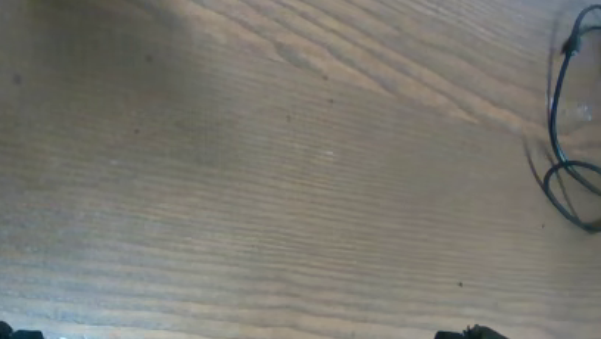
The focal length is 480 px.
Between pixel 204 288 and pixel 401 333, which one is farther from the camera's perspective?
pixel 401 333

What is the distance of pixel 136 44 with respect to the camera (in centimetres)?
25.6

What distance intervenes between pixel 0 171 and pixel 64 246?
0.05 metres

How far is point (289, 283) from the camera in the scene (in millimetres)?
296

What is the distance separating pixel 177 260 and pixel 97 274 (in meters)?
0.04

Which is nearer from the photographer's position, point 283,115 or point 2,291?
point 2,291

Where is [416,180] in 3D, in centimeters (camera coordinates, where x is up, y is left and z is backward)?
(-0.9, -8.5, -37.3)

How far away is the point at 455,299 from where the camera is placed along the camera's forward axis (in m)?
0.38

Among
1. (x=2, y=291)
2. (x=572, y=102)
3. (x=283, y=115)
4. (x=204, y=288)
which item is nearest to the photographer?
(x=2, y=291)

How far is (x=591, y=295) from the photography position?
0.50 meters

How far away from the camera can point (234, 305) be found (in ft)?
0.89

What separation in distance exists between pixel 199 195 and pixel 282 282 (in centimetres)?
7.6

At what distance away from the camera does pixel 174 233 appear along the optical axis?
256 mm

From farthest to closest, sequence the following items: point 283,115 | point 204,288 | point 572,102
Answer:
point 572,102 > point 283,115 > point 204,288

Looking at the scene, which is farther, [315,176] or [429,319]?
[429,319]

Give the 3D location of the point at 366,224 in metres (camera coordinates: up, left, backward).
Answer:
(-0.039, -0.044, -0.339)

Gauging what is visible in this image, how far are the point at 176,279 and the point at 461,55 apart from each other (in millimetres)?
306

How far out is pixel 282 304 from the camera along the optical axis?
0.29 m

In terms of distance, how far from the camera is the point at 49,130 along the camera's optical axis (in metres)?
0.22

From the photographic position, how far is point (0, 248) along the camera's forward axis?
0.20m

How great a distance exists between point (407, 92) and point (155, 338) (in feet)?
0.84

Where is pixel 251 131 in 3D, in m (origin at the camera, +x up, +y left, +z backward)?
(0.023, 0.031, -0.292)

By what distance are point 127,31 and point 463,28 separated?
0.29 m
